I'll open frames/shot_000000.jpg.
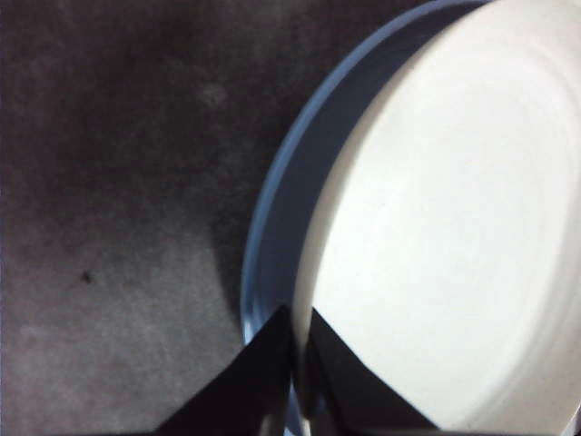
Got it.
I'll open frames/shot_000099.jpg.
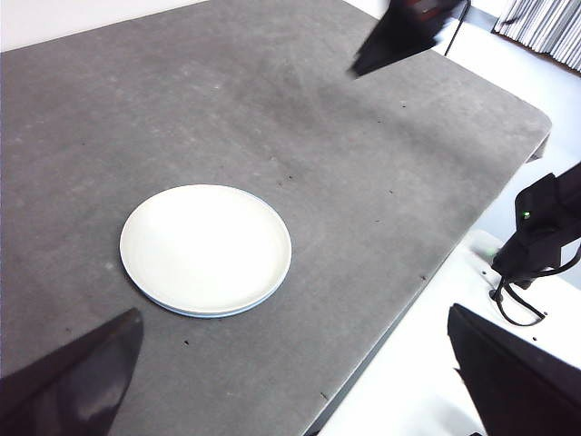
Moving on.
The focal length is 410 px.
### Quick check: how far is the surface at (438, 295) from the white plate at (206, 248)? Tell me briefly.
They're about 31.4 centimetres apart.

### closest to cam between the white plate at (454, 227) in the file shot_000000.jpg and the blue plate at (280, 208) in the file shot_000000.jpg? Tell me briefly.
Should be the blue plate.

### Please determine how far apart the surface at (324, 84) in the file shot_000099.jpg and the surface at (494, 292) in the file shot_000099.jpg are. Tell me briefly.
Estimated: 51.2 centimetres.

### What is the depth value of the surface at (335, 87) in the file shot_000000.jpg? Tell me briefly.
Approximately 14.7 centimetres.

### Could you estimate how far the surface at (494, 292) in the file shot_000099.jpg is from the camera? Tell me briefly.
56.9 centimetres.

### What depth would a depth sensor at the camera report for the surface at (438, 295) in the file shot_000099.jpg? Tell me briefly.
It's roughly 55.6 centimetres from the lens.

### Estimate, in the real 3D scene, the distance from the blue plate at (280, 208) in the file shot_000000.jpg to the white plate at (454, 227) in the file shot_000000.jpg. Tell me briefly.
Looks like 7.3 centimetres.

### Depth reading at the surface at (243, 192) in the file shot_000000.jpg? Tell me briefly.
Approximately 14.9 centimetres.

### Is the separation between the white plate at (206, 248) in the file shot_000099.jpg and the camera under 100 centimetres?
Yep

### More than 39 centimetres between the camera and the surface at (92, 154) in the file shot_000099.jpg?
Yep

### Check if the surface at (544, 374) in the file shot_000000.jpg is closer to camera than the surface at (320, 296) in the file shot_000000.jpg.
Nope

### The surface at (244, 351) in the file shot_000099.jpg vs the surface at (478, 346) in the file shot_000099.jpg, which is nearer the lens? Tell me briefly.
Should be the surface at (478, 346) in the file shot_000099.jpg.

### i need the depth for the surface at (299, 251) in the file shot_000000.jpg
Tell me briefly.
Around 13.2 centimetres.

